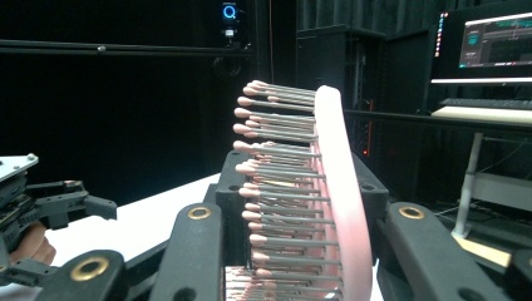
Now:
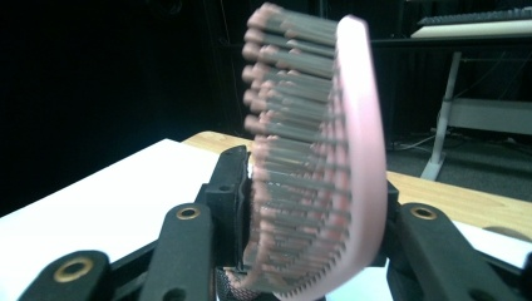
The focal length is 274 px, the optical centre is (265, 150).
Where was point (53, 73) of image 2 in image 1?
[136, 112]
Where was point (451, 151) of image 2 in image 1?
[477, 224]
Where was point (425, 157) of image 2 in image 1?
[450, 226]
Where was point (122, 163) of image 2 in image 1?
[192, 185]
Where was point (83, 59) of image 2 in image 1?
[159, 103]
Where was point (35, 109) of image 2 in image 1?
[117, 138]
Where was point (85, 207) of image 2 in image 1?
[171, 209]
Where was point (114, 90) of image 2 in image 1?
[176, 130]
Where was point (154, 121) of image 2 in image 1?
[202, 159]
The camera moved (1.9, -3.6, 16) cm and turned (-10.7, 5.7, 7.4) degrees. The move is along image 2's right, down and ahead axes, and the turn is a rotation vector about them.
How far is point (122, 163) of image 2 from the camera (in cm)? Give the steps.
Same point in image 1: (192, 185)
Lens distortion: small
Corrected for the turn = (192, 185) rotated by (10.7, -5.7, -7.4) degrees = (165, 145)
Parallax in x = 165 − 122 = 43 px
Pixels from centre = 165 − 265 = -100 px
Depth = (focal length × move right − pixels from centre × move ahead) / parallax = (274 × 1.9 − (-100) × 16) / 43 = (520.6 − (-1600)) / 43 = 2120.6 / 43 = 49.3 cm
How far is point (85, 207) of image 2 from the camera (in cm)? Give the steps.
Same point in image 1: (171, 209)
Lens distortion: small
Corrected for the turn = (171, 209) rotated by (10.7, -5.7, -7.4) degrees = (148, 172)
Parallax in x = 148 − 85 = 63 px
Pixels from centre = 148 − 265 = -117 px
Depth = (focal length × move right − pixels from centre × move ahead) / parallax = (274 × 1.9 − (-117) × 16) / 63 = (520.6 − (-1872)) / 63 = 2392.6 / 63 = 38.0 cm
